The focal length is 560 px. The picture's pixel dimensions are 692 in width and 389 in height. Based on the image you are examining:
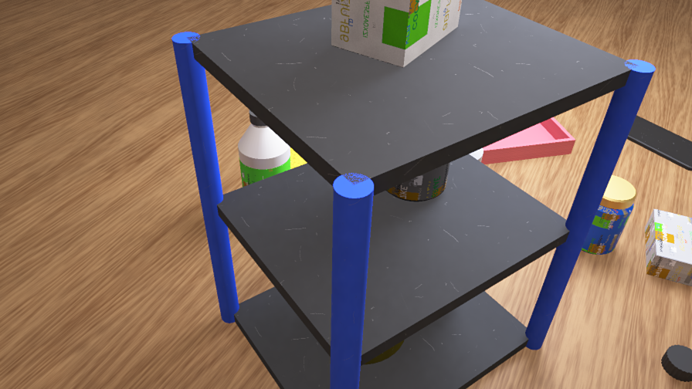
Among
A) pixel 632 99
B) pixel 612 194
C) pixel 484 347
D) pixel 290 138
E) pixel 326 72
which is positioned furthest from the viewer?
pixel 612 194

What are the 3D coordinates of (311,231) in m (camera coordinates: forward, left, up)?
(0.500, 0.031, -0.033)

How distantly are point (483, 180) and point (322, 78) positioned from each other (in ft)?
0.810

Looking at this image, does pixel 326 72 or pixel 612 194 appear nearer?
pixel 326 72

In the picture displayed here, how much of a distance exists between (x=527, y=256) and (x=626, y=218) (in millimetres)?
288

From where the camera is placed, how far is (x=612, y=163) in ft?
1.496

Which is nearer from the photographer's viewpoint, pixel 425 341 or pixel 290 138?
pixel 290 138

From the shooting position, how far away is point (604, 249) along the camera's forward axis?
2.365 feet

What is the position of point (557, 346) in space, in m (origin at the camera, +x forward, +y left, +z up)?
(0.620, -0.234, -0.169)

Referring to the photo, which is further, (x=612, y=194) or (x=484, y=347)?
(x=612, y=194)

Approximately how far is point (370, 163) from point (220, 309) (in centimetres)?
38.1

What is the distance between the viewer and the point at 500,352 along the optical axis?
0.596 meters

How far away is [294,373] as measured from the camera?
0.569 metres

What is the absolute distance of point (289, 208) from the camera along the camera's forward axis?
0.523 metres

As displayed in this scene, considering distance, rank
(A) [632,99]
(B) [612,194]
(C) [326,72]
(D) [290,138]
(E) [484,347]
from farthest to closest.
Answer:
(B) [612,194]
(E) [484,347]
(A) [632,99]
(C) [326,72]
(D) [290,138]

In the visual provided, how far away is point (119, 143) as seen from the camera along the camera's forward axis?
0.903 meters

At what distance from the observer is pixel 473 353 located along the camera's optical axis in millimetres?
594

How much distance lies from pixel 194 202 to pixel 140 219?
2.96 inches

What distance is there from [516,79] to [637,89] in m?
0.099

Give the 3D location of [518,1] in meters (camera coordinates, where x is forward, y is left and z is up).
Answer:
(1.459, -0.451, 0.504)

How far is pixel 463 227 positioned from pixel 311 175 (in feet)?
0.525

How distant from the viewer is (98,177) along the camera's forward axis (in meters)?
0.834

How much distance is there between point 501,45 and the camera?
43.5cm
